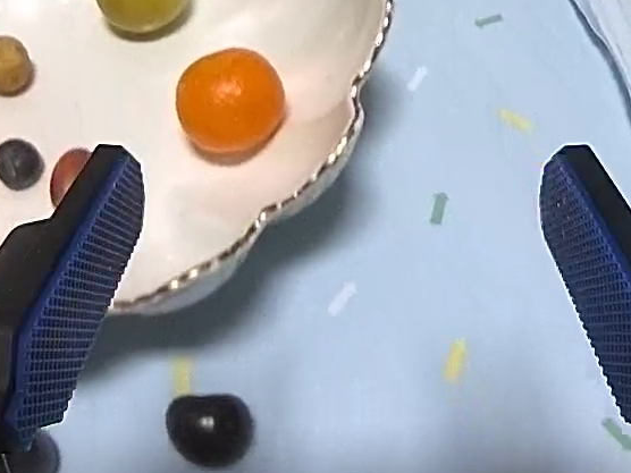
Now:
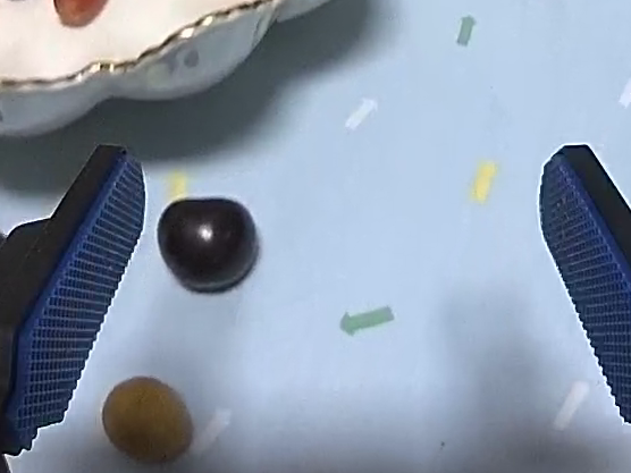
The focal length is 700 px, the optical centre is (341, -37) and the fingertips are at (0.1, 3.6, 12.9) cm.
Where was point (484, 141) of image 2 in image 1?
[455, 320]
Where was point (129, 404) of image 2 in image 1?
out of view
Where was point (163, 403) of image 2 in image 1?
out of view
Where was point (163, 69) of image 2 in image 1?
[160, 307]
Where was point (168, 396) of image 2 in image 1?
out of view
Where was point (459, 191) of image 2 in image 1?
[433, 369]
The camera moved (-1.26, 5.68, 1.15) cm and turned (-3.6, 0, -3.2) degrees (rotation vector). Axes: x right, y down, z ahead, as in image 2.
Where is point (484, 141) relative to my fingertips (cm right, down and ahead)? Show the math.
Match in image 1: (455, 320)
Lens distortion: too large to triangulate
Estimated depth ≈ 21.9 cm
Right of the camera ≈ 4.6 cm
Down from the camera ≈ 5.8 cm
From the fingertips = (right, down, depth) - fingertips = (4.6, 5.8, 21.9) - (0.1, 3.6, 12.9) = (4.5, 2.2, 9.0) cm
If I closed now, would that point be between the fingertips? no
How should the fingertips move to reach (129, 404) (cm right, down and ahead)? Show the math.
Match in image 1: out of view, so can't triangulate
Estimated depth ≈ 14.0 cm
Right of the camera ≈ -5.2 cm
Down from the camera ≈ 10.7 cm
From the fingertips = (right, down, depth) - fingertips = (-5.2, 10.7, 14.0) - (0.1, 3.6, 12.9) = (-5.3, 7.1, 1.1) cm
If I closed now, would that point be between the fingertips? no
